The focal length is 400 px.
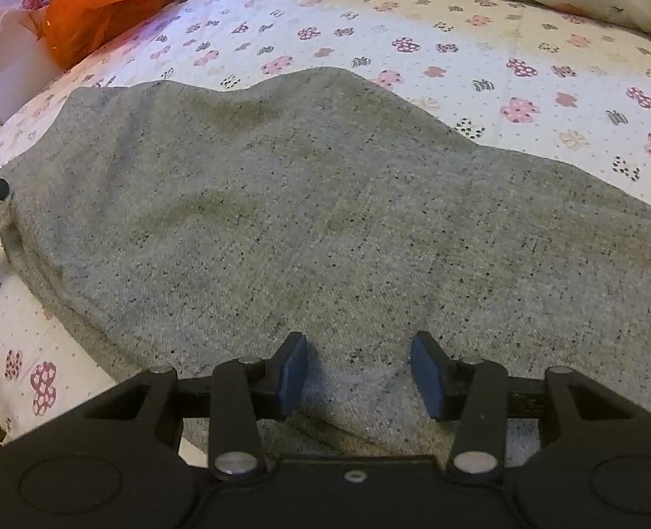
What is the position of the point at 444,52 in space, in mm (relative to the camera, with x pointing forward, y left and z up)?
(325, -106, 195)

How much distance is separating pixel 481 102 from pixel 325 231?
172 mm

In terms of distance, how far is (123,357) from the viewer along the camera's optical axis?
174 millimetres

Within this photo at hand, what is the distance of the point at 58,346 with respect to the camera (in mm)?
198

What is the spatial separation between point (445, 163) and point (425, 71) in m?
0.147

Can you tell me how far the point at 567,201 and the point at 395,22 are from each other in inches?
12.12

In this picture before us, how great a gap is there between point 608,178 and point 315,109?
195mm

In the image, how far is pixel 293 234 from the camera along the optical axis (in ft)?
0.648

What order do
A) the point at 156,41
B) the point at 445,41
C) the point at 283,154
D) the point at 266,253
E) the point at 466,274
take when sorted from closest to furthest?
the point at 466,274
the point at 266,253
the point at 283,154
the point at 445,41
the point at 156,41

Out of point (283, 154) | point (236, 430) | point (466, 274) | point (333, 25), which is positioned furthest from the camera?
point (333, 25)

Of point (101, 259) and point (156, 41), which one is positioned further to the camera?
point (156, 41)

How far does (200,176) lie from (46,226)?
118mm

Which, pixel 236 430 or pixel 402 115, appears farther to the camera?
pixel 402 115

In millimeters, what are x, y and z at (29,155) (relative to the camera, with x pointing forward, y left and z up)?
(294, 278, 96)

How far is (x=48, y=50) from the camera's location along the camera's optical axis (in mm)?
513

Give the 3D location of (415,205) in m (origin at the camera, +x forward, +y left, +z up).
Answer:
(0.190, -0.043, 0.028)

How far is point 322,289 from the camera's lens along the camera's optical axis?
0.174m

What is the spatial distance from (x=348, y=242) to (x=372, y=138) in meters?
0.080

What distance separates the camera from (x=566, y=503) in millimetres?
42

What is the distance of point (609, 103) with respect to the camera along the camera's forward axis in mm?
245

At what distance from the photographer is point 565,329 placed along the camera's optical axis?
0.450 feet

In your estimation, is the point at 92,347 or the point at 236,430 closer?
the point at 236,430

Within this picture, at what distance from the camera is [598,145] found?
0.725ft
